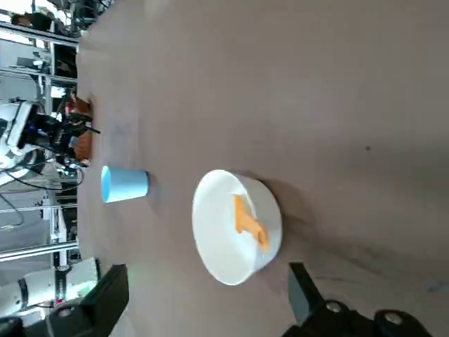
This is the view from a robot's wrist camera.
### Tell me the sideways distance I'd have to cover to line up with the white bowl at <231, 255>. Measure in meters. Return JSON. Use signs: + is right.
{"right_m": 0.015}

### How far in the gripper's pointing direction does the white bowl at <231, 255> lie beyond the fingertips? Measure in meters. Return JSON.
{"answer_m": 0.148}

